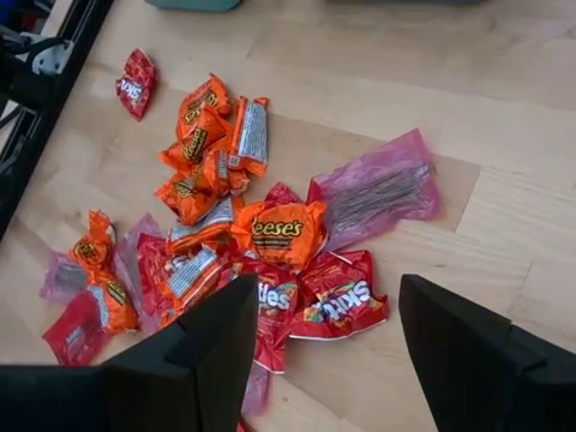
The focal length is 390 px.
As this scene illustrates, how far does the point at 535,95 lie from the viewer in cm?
24.3

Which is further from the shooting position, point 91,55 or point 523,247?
point 91,55

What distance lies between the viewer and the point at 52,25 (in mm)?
641

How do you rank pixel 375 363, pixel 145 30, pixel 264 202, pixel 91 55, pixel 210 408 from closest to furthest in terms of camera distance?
pixel 210 408
pixel 375 363
pixel 264 202
pixel 145 30
pixel 91 55

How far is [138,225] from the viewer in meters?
0.409

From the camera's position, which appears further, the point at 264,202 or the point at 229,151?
the point at 229,151

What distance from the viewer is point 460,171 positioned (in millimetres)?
255

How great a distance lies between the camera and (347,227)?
10.92 inches

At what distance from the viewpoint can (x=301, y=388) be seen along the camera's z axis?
274mm

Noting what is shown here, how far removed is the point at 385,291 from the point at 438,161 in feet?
0.315

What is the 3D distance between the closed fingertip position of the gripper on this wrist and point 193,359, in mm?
56

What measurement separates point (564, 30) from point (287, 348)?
28.4 cm

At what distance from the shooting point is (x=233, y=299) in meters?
0.086

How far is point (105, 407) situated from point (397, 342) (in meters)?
0.239

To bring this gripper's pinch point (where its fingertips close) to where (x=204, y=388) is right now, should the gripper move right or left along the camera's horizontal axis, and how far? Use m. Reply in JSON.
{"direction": "left", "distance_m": 0.026}

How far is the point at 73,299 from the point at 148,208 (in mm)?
128

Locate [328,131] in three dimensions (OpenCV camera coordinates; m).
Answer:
(0.033, -0.069, 0.318)

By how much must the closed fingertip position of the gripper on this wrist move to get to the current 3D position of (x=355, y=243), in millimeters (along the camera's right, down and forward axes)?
(37, 0, 174)

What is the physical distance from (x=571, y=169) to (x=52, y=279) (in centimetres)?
52.0

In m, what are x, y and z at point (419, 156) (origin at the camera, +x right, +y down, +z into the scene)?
(0.091, -0.041, 0.267)

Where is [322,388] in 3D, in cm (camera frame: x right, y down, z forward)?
(2.4, 11.9, 26.6)

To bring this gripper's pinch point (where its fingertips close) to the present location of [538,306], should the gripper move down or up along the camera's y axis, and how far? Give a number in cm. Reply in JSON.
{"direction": "down", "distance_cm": 3.2}

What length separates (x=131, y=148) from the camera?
1.489ft

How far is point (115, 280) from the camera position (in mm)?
393

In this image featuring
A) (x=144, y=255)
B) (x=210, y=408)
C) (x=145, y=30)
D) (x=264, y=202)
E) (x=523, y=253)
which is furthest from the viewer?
(x=145, y=30)

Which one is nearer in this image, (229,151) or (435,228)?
(435,228)

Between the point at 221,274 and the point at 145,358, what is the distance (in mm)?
258
